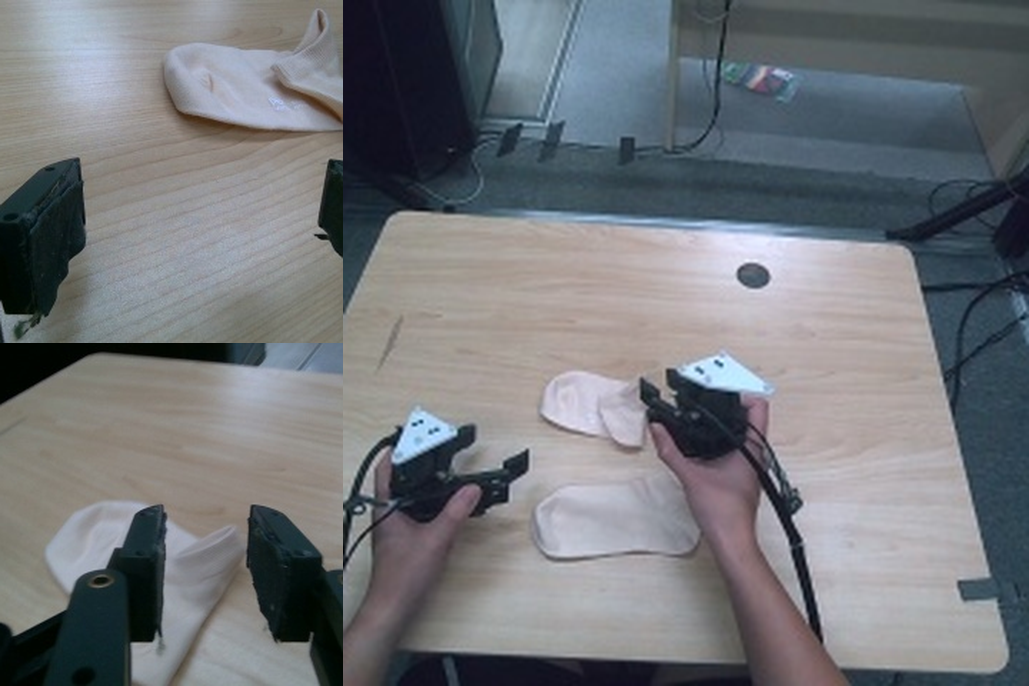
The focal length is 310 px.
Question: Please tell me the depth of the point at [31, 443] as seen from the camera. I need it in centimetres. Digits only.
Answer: 35.2

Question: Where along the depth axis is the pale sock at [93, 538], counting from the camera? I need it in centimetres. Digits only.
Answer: 23.4

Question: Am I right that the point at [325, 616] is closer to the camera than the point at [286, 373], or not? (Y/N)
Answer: Y.

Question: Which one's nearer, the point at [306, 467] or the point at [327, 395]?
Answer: point at [306, 467]

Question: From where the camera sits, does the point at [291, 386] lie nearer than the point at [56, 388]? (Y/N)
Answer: Y.

